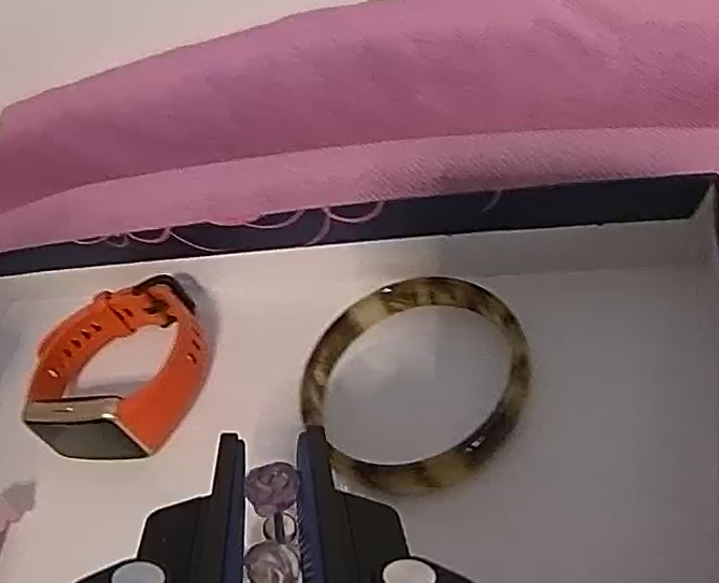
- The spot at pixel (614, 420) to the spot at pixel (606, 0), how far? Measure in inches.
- 5.3 in
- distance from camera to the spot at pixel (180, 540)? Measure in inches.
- 3.3 in
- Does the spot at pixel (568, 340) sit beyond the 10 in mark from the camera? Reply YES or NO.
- NO
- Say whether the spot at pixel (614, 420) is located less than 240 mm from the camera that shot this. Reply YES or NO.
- YES
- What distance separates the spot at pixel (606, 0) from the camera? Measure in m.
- 0.191 m
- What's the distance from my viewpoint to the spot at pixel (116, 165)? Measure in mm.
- 322 mm
